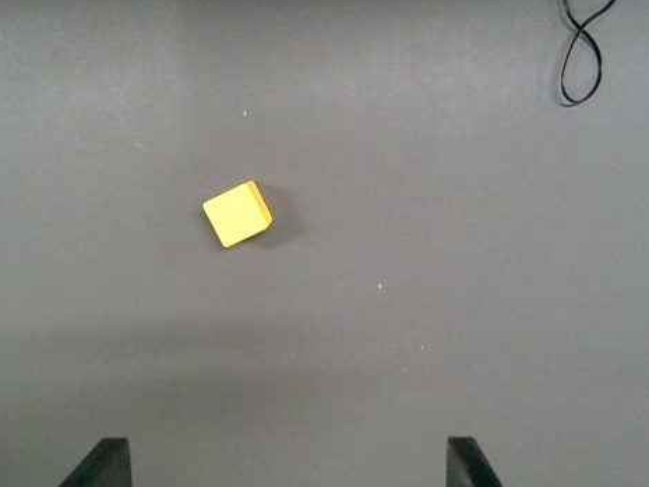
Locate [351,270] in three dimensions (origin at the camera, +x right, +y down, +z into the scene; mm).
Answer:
(29, 30, 596)

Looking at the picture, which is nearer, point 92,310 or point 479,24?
point 479,24

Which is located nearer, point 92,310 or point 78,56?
point 78,56

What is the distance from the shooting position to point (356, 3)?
21.76 inches

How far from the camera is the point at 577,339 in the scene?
23.87 inches

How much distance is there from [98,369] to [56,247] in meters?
0.15

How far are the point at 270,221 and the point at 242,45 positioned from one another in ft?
0.60

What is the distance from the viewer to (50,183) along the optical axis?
585 millimetres

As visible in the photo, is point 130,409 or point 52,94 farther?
point 130,409

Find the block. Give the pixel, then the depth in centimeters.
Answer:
(237, 214), 54.1 centimeters

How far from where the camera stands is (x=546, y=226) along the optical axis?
0.59m

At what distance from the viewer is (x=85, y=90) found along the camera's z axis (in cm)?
56.8

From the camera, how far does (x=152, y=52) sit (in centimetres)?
56.2

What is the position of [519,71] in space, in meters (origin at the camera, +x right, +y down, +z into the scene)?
(0.199, -0.175, 0.561)

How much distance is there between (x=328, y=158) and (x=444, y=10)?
187mm

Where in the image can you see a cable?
[582,28]

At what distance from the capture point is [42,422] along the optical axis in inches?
24.86

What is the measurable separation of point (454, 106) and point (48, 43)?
0.43 metres

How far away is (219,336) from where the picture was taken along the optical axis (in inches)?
24.06
